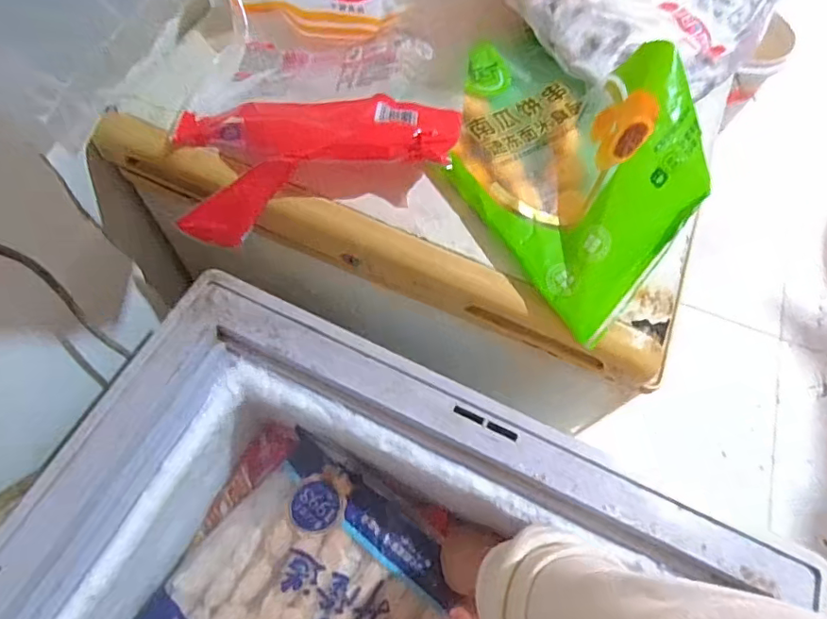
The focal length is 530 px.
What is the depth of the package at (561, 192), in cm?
45.0
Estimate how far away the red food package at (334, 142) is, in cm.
46.7
